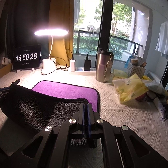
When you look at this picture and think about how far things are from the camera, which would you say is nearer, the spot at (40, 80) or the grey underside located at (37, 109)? The grey underside located at (37, 109)
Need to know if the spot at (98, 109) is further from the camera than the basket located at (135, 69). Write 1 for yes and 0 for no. 0
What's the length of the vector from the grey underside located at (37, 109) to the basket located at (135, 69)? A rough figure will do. 48 centimetres
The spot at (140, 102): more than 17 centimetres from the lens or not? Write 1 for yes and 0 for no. 1
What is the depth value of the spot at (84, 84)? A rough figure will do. 40 centimetres
